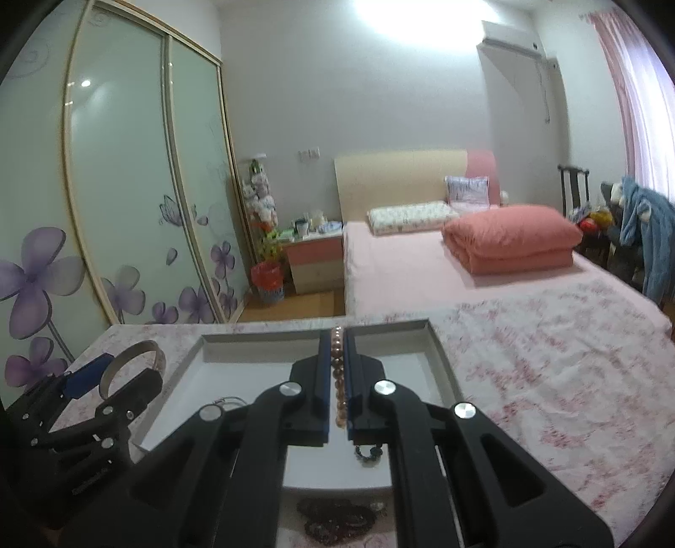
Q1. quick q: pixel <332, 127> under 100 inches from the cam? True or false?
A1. true

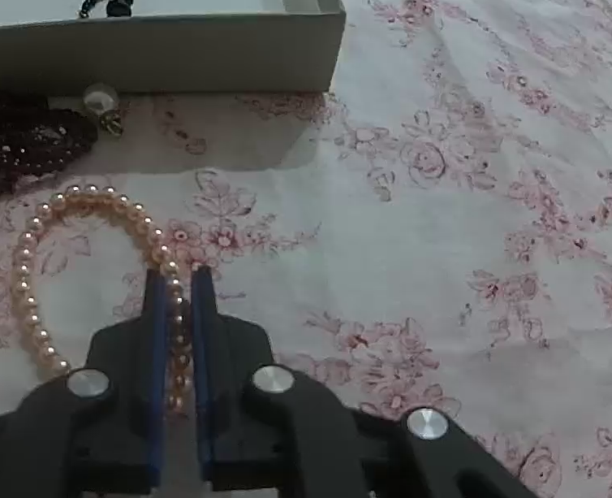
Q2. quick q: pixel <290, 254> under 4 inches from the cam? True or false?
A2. false

